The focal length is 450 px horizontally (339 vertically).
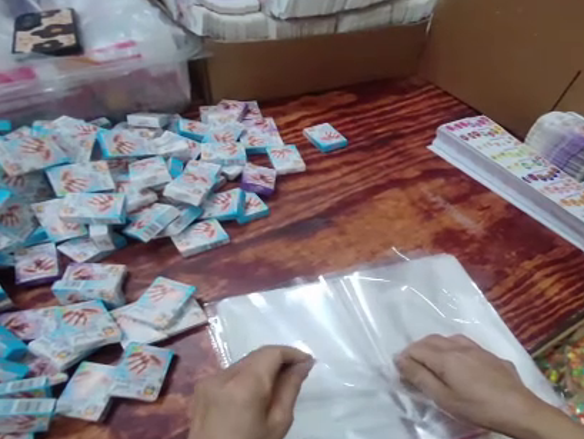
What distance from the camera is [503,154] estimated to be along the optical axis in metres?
0.606

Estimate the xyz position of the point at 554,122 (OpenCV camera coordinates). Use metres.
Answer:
(0.343, -0.166, 0.570)

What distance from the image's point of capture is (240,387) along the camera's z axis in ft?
0.915

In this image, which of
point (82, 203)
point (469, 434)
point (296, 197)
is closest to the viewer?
point (469, 434)

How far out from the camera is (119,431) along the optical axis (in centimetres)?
38.6

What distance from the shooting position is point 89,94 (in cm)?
59.6

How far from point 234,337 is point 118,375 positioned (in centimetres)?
10.8

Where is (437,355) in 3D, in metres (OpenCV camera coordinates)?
(0.122, 0.150, 0.356)

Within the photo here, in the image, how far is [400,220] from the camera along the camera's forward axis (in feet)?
1.846

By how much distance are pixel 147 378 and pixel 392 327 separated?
0.240 meters

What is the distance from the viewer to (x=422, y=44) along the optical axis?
2.459 ft

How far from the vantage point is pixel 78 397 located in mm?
393

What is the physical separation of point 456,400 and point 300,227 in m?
0.309

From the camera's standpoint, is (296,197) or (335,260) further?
(296,197)

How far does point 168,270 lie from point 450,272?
0.320 metres

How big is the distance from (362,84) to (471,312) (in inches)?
21.65

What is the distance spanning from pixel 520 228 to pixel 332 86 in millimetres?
430

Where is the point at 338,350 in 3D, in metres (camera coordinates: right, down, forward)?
(0.046, 0.171, 0.428)

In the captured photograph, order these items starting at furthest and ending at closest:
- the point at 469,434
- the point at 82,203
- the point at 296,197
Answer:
the point at 296,197
the point at 82,203
the point at 469,434

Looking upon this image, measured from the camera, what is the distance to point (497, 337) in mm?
432

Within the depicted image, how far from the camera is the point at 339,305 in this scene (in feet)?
1.508
